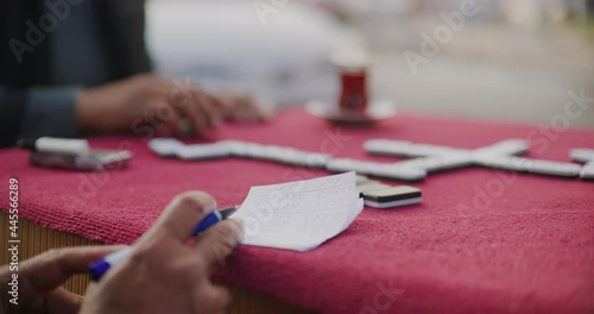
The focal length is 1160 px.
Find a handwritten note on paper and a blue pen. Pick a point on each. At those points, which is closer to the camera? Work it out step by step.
Handwritten note on paper: at (299, 212), depth ≈ 94.9 cm
Blue pen: at (125, 252), depth ≈ 84.9 cm
Compare the depths: 84.9 < 94.9
Answer: blue pen
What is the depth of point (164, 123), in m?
1.42
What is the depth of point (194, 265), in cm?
83.9
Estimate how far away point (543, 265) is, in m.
0.85
